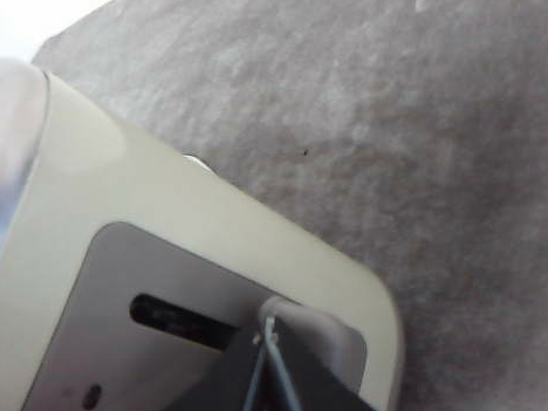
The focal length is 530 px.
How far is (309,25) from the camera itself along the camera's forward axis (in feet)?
1.255

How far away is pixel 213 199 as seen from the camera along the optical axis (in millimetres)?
151

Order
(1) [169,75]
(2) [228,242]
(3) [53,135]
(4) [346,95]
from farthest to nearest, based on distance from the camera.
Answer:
(1) [169,75], (4) [346,95], (2) [228,242], (3) [53,135]

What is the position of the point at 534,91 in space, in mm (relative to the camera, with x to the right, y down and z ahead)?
(114, -50, 237)

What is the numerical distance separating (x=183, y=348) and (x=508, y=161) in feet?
0.546

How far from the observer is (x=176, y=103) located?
480 millimetres

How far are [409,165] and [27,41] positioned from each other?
920 mm

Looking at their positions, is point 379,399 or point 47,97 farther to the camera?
point 379,399

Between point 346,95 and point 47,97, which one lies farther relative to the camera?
point 346,95

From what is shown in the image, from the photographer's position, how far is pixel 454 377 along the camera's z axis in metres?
0.206

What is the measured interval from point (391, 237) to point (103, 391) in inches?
6.57

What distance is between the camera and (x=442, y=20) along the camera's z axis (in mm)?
294

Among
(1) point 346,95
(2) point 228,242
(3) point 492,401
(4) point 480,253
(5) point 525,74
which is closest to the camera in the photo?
(2) point 228,242

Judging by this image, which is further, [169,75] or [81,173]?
[169,75]

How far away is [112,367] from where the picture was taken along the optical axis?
12.2 cm

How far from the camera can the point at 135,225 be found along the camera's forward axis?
5.07 inches

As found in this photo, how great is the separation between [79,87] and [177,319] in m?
0.640

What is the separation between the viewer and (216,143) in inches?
15.88

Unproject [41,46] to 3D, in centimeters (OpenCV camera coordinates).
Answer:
(-42.4, -29.0, 97.7)

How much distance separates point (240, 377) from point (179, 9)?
537 millimetres

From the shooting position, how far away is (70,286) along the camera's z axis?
116 mm

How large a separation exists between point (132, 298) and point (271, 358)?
3.9cm

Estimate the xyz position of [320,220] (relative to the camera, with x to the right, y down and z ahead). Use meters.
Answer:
(0.026, 0.008, 0.291)
